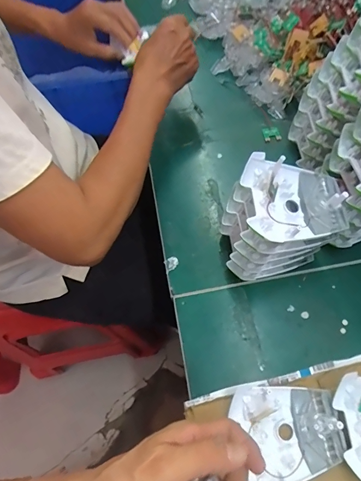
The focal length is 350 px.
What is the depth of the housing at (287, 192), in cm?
36.8
